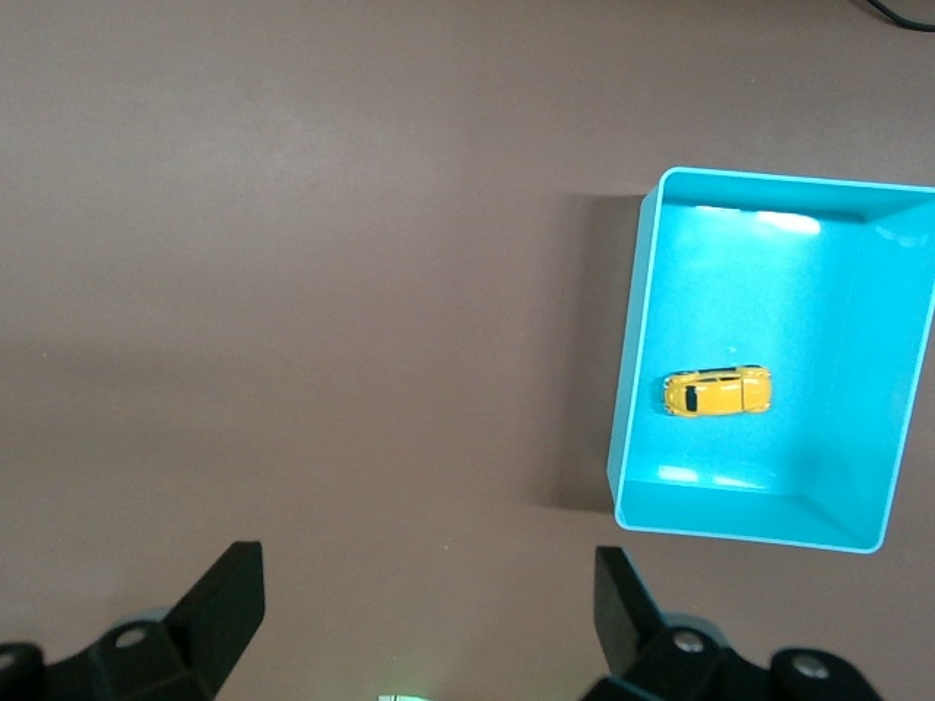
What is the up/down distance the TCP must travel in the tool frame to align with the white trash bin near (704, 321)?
I can't answer that: there isn't a white trash bin in the photo.
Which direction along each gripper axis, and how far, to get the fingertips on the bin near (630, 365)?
Move the gripper 6.4 in to the right, 0.2 in up and 14.3 in forward.
